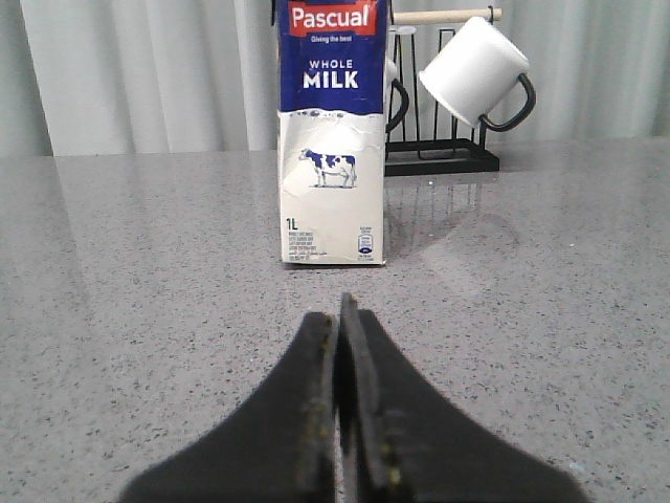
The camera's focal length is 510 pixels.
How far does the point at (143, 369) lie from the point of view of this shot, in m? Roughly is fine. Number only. 0.27
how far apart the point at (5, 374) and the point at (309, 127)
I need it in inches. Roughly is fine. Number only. 9
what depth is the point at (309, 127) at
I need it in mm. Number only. 342
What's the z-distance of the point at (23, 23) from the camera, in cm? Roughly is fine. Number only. 74
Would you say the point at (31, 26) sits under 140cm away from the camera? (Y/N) Y
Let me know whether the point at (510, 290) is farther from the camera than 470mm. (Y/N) N
